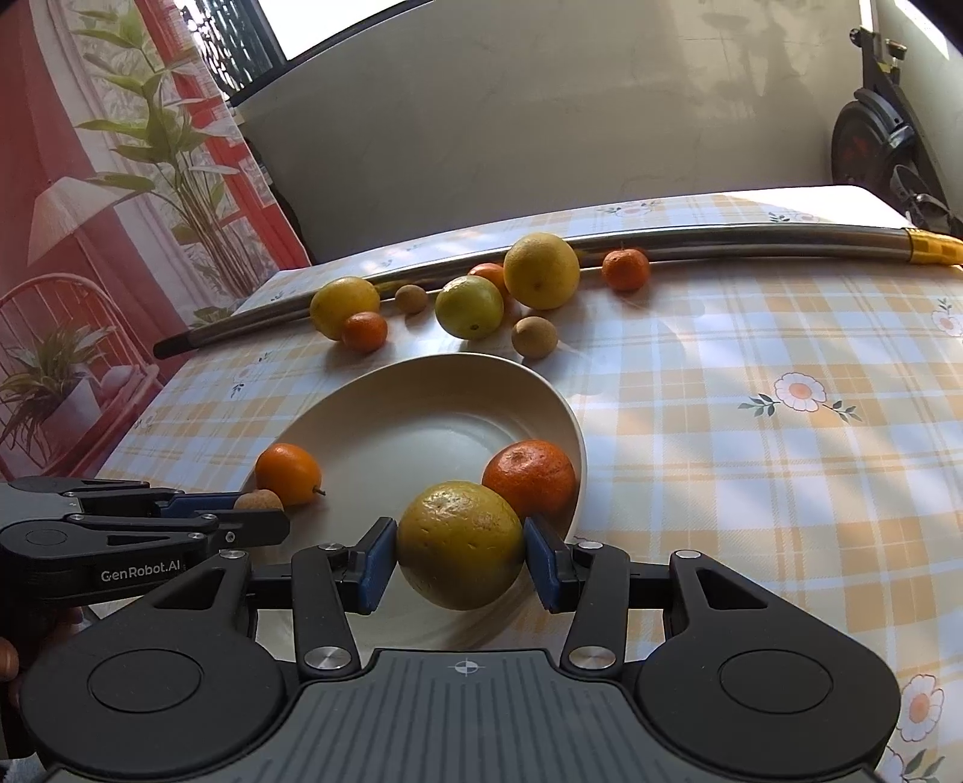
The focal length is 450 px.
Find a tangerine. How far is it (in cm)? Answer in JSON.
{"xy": [286, 468], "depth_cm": 24.0}
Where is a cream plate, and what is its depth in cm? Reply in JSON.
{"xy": [413, 425], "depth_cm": 27.5}
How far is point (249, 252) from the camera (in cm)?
96.2
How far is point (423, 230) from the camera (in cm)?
156.9
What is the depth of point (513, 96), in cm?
112.4
